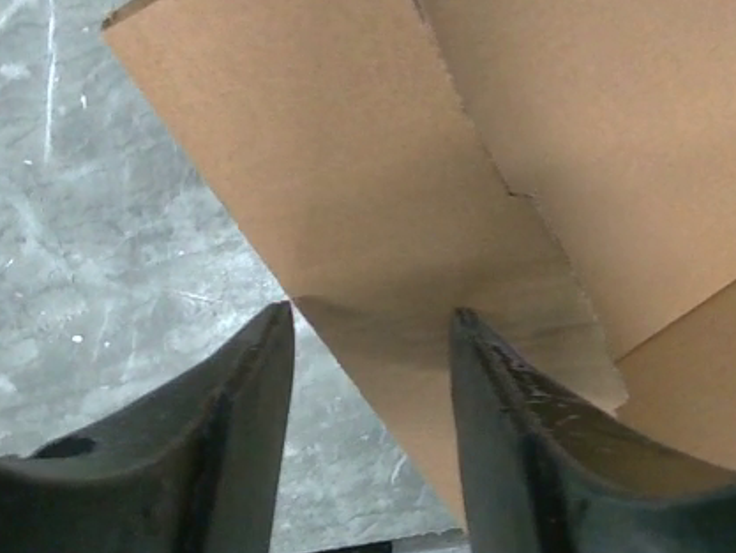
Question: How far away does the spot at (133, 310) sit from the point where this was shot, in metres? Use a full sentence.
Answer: Seen from the camera, the spot at (133, 310) lies at a depth of 0.259 m.

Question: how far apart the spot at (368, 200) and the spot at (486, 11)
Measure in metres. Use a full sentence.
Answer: The Euclidean distance from the spot at (368, 200) to the spot at (486, 11) measures 0.111 m.

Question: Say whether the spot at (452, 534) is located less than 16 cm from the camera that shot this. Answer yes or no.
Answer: No.

